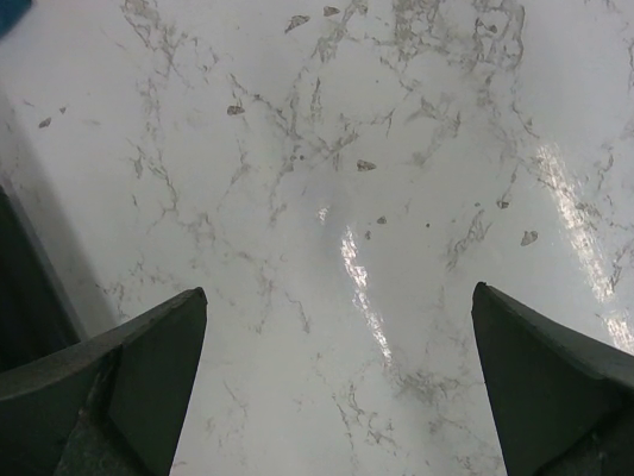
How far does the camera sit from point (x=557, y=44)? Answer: approx. 24.7 centimeters
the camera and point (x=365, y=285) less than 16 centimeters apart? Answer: no
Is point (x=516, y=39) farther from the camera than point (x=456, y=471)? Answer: no
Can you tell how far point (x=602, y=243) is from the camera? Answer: approx. 25.7 centimeters
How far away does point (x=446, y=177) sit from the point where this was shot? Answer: approx. 26.7 centimeters
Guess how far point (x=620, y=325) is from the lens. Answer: approx. 26.1 centimeters
